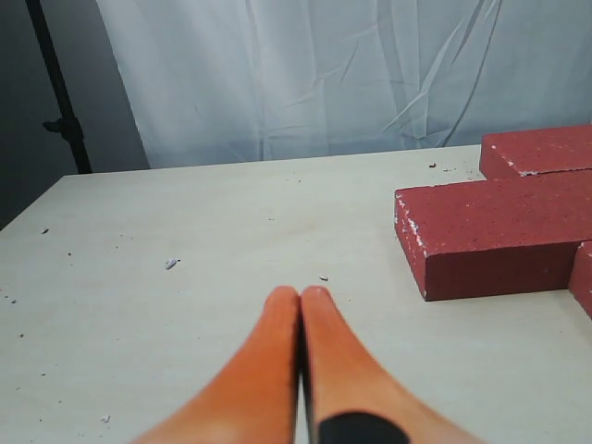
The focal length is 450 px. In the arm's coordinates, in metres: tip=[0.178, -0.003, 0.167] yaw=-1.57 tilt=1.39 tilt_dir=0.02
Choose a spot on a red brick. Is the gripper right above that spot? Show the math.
Red brick: at (580, 282)
Going straight down, the gripper lands: below the image
Gap right in the image ≈ 0.221 m
Gap up in the image ≈ 0.201 m
Image right, in the arm's axes = (cos(yaw), sin(yaw)) = (cos(-1.57), sin(-1.57)) = (0.001, -1.000)
Image up, in the arm's axes = (-sin(yaw), cos(yaw)) = (1.000, 0.001)
Move = gap right × image right + gap up × image up = 0.221 × (0.001, -1.000) + 0.201 × (1.000, 0.001) = (0.201, -0.221) m
New position = tip + move = (0.178, -0.003) + (0.201, -0.221) = (0.379, -0.224) m
Length of the move = √(0.201² + (-0.221)²) = 0.299 m
Lined up (within 0.02 m)? 0.299 ≥ 0.02, so no
